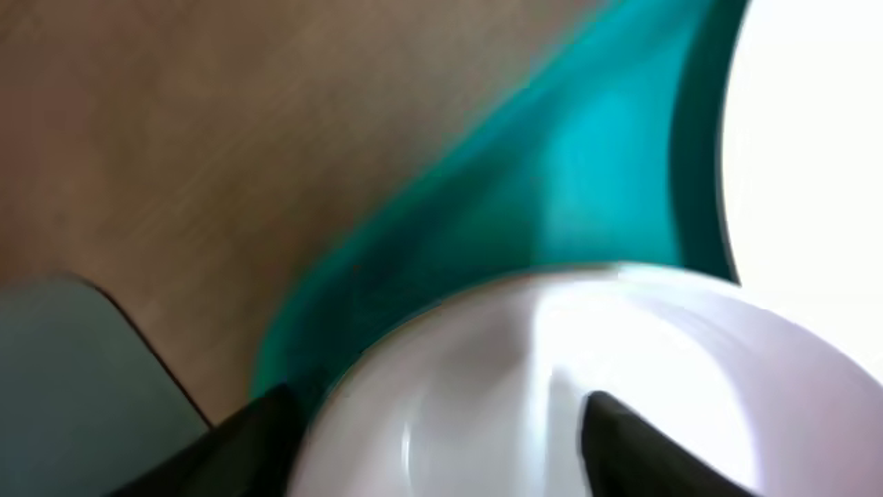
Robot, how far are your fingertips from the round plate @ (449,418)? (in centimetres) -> 1.2 cm
